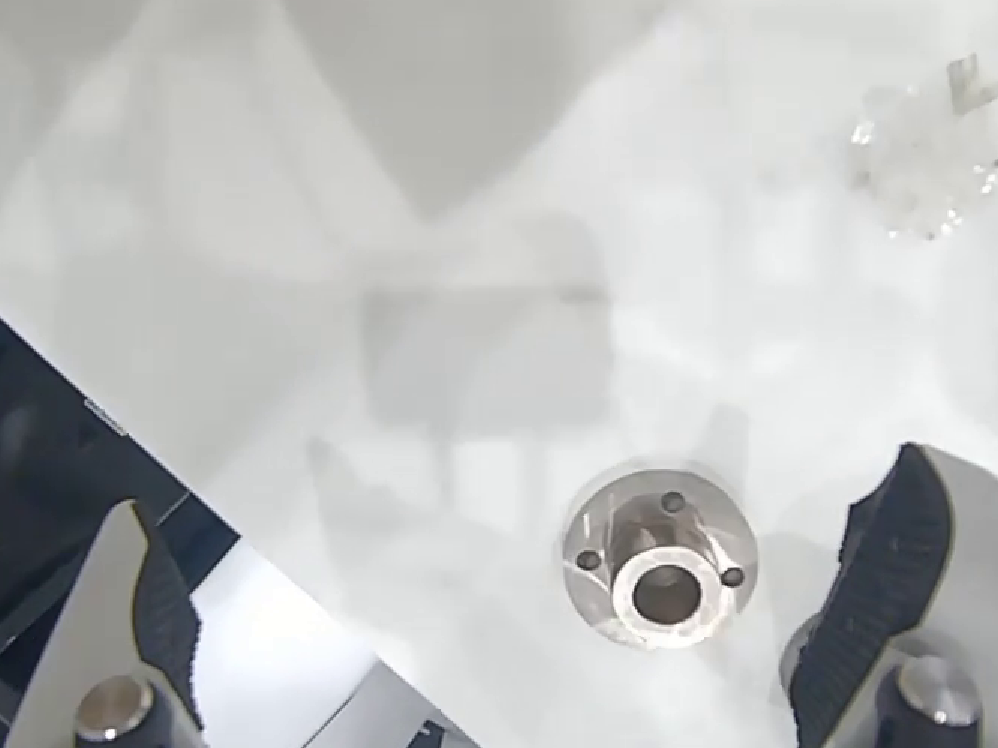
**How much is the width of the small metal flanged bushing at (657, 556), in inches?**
2.3

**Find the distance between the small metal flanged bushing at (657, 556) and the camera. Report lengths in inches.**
7.7

